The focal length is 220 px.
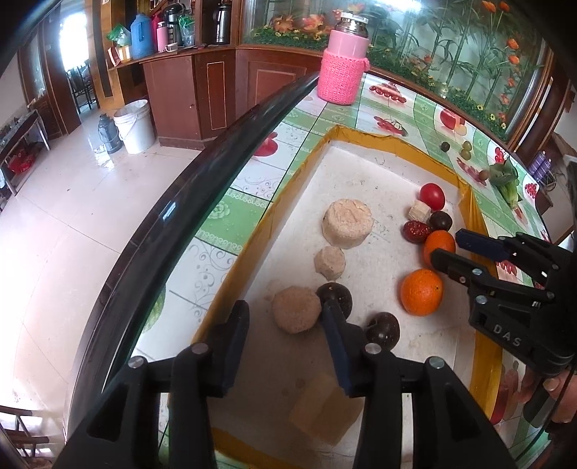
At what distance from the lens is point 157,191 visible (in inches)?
45.03

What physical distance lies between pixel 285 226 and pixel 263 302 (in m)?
0.064

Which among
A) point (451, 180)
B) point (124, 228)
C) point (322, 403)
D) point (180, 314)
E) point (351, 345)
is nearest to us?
point (351, 345)

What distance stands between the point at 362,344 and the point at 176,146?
171.9cm

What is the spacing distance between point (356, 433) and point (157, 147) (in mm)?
1877

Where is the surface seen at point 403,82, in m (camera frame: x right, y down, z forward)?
(0.594, -0.832, 0.758)

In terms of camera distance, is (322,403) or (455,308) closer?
(322,403)

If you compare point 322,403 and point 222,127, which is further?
point 222,127

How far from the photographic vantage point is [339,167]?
223 mm

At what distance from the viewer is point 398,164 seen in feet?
0.733

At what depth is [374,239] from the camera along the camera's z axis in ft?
0.591

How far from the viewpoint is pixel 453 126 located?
1.235ft

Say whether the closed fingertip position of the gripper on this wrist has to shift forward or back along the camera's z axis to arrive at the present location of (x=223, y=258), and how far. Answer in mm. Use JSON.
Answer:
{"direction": "forward", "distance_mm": 25}

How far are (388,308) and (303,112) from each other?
0.294 m

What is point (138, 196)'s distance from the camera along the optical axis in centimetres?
111.6

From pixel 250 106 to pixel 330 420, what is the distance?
1.479 m

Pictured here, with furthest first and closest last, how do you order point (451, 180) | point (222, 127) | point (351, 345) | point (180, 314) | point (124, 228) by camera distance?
1. point (222, 127)
2. point (124, 228)
3. point (451, 180)
4. point (180, 314)
5. point (351, 345)

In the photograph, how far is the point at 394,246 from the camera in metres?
0.179

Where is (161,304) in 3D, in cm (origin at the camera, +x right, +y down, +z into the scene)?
(-8.4, 3.8, 13.1)

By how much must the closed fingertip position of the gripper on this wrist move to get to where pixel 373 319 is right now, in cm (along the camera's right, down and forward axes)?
(5.8, 1.1, 0.1)

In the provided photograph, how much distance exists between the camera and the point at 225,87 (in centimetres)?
103.8

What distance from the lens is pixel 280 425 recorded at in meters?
0.100

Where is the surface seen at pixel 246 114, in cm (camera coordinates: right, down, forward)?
(-5.7, -20.0, 28.4)

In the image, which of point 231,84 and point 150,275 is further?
point 231,84

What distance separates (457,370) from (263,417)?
15.5 centimetres

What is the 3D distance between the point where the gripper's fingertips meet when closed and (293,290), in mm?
11

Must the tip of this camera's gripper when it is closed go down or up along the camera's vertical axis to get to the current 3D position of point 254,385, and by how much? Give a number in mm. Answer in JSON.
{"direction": "down", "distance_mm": 47}
